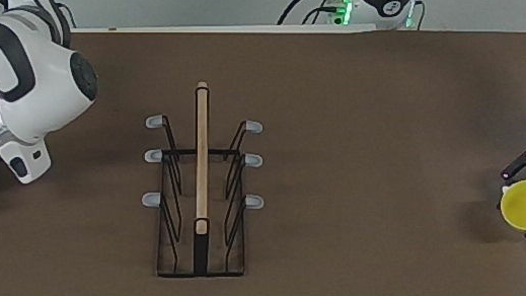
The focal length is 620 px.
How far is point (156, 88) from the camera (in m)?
1.161
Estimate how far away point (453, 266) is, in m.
0.953
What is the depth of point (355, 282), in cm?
94.2
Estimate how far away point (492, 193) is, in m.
1.030
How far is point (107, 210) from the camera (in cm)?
100.6
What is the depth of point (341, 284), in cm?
94.1
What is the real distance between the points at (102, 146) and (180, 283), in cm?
28.7
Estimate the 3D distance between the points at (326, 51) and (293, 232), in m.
0.413
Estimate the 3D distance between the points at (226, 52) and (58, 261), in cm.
52.3
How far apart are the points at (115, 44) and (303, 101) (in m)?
0.385
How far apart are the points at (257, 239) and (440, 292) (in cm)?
28.2
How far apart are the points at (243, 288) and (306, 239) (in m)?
0.132
